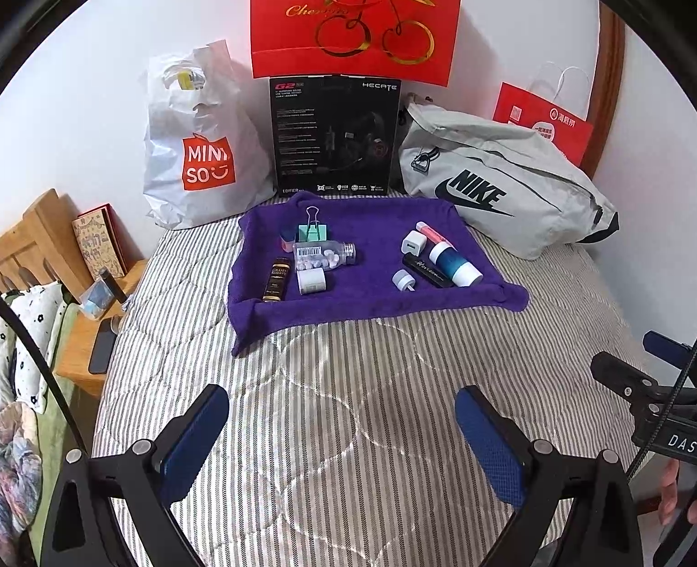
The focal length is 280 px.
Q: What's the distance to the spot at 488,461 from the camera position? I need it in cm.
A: 7.1 centimeters.
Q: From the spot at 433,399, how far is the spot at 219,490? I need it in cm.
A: 23.2 centimeters.
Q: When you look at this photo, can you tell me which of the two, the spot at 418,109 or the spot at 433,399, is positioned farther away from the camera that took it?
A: The spot at 418,109.
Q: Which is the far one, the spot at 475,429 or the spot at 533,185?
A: The spot at 533,185.
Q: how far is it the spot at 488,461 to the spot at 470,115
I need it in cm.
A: 49.0 centimeters.
